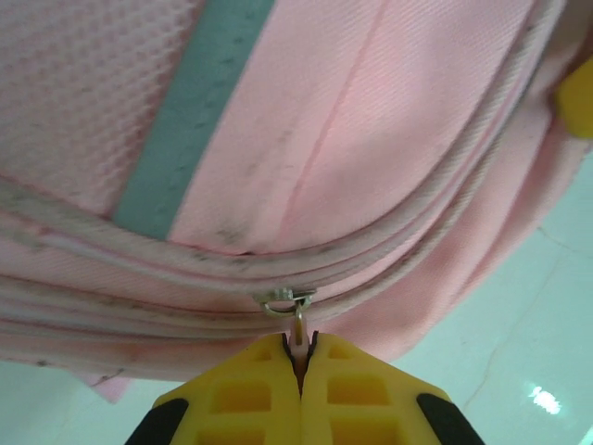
At what distance from the camera does the point at (24, 167) appear? Use a full sentence. Measured from the camera, the point at (24, 167) is 57mm away.
If I'm looking through this camera, how far away is the point at (302, 379)? Use a full sentence. The camera is separated from the point at (302, 379) by 73mm.
Camera distance of the point at (412, 398)? Use a full sentence. The depth of the point at (412, 398) is 62mm.
